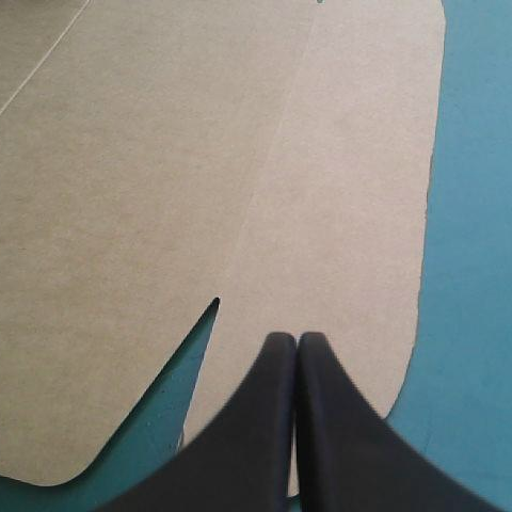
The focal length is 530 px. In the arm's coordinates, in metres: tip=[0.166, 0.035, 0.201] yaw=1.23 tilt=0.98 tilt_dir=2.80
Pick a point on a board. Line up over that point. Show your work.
Board: at (111, 213)
Where the gripper would land: (289, 477)
Error right in the picture ≈ -0.100 m
Error up in the picture ≈ 0.131 m
Picture right, in the arm's axes = (cos(yaw), sin(yaw)) = (cos(1.23), sin(1.23)) = (0.334, 0.942)
Picture up, in the arm's axes = (-sin(yaw), cos(yaw)) = (-0.942, 0.334)
Move = error right * picture right + error up * picture up = -0.100 * (0.334, 0.942) + 0.131 * (-0.942, 0.334) = (-0.157, -0.050) m
Target = tip + move = (0.166, 0.035) + (-0.157, -0.050) = (0.009, -0.015) m
Length of the move = sqrt((-0.157)^2 + (-0.050)^2) = 0.165 m
Lined up before moving (within 0.02 m)? 0.165 >= 0.02, so no
